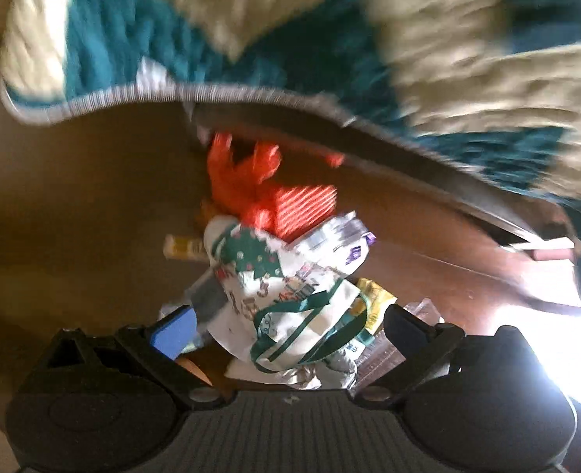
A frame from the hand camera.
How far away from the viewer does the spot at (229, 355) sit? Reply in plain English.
The range from the camera to the spot at (229, 355) is 15.1 in.
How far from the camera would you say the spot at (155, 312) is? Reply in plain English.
In camera coordinates, the spot at (155, 312) has a depth of 14.9 in.
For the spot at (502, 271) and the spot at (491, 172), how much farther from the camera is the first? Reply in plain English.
Depth-wise, the spot at (502, 271) exceeds the spot at (491, 172) by 10.4 in.
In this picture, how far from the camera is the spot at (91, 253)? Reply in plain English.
From where the picture was taken, the spot at (91, 253) is about 14.7 in away.
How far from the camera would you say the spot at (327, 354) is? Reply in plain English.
The spot at (327, 354) appears at a camera distance of 12.5 in.
